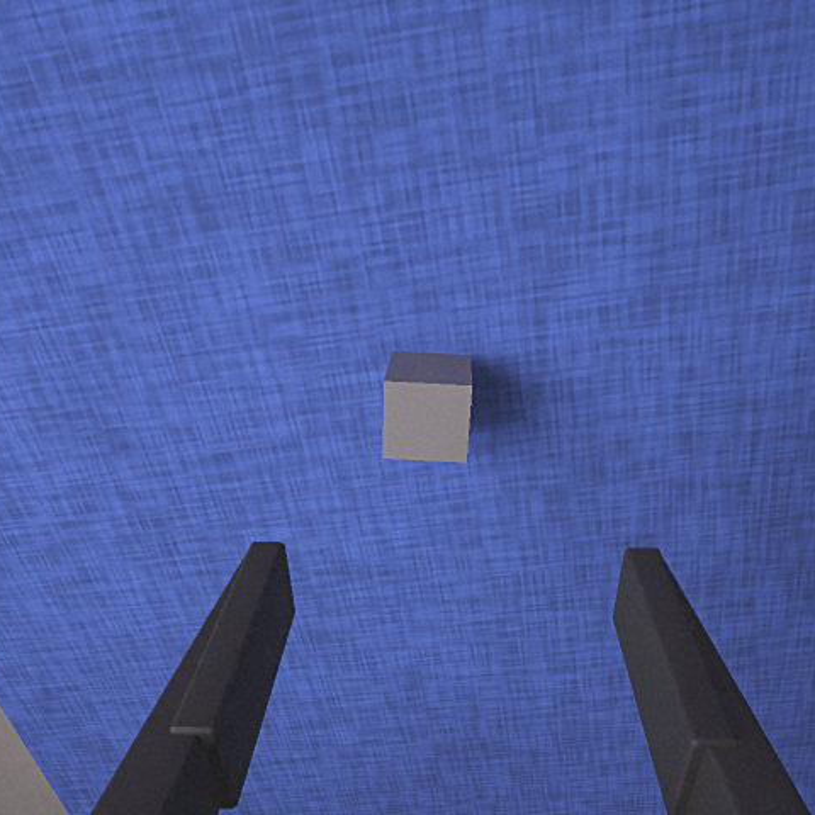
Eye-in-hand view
Q: Estimate the left/right move needed to align the gripper with the cube @ (427, 406).
A: Left 0.8 cm.
Q: how much distance between gripper fingers and the spot at (613, 318)
A: Approx. 10.2 cm.
Q: Q: how far are the fingertips from the spot at (727, 143)?
A: Approx. 13.6 cm.
Q: What is the forward (approach-axis) distance from the jaw tips to the cube @ (427, 406)?
A: Approx. 6.2 cm.
Q: Do I correct left or right to get aligned with the spot at (24, 29)?
A: Left.
Q: Please report the up or down distance, in the wrist camera image, between the gripper's pointing line and the cube @ (427, 406).
A: Up 0.5 cm.
Q: What forward advance puts the fingertips level with the spot at (24, 29)?
A: Approx. 9.3 cm.
